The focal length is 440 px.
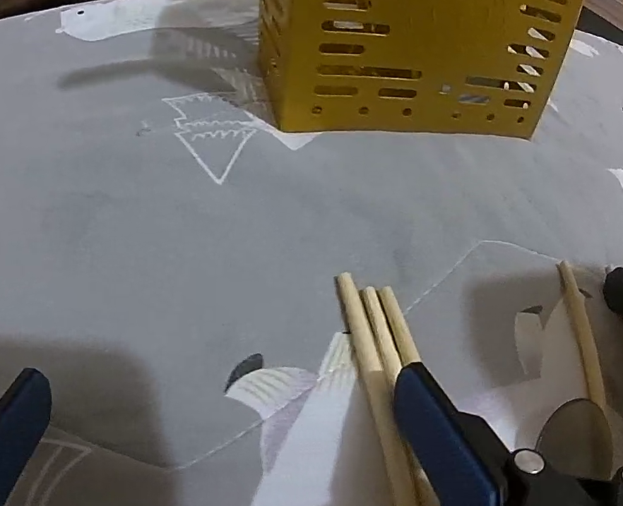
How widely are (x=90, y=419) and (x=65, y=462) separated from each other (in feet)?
0.049

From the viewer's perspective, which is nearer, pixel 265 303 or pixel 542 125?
pixel 265 303

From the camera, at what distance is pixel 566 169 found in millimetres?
213

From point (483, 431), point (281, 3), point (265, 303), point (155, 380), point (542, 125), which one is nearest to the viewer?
point (483, 431)

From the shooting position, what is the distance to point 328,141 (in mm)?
191

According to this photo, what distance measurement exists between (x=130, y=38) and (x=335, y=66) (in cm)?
14.1

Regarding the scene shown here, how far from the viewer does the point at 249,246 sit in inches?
5.89

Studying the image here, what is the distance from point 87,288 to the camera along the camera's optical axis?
12.9 cm

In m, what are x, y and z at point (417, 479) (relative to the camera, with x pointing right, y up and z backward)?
(0.032, -0.062, -0.109)

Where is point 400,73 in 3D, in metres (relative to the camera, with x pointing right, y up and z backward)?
(0.043, 0.080, -0.184)

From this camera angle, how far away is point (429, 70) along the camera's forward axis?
18.4 cm

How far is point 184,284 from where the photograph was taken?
13.6 centimetres

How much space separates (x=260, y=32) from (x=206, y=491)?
214mm

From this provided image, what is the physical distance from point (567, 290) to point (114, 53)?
10.32 inches

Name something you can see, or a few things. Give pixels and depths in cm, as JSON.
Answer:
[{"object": "yellow holder", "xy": [418, 15], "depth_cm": 16.1}, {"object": "tabletop", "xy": [93, 227], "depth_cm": 14.3}]

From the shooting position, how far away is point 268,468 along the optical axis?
4.17 inches

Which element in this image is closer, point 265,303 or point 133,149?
point 265,303

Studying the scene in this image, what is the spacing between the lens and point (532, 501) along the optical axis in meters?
0.060
